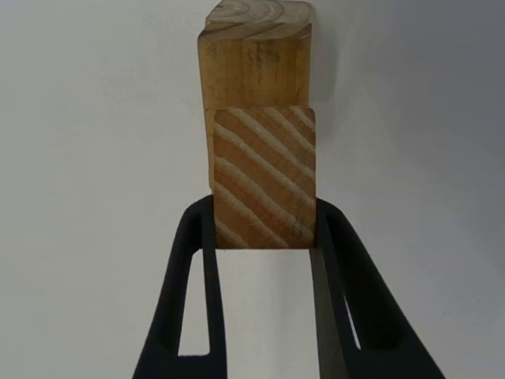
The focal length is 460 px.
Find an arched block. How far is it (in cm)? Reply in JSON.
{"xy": [256, 61], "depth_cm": 10.2}
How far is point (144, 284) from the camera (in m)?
0.25
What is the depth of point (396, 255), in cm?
19.7
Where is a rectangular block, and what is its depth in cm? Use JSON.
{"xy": [264, 176], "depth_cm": 10.4}
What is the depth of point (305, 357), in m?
0.26
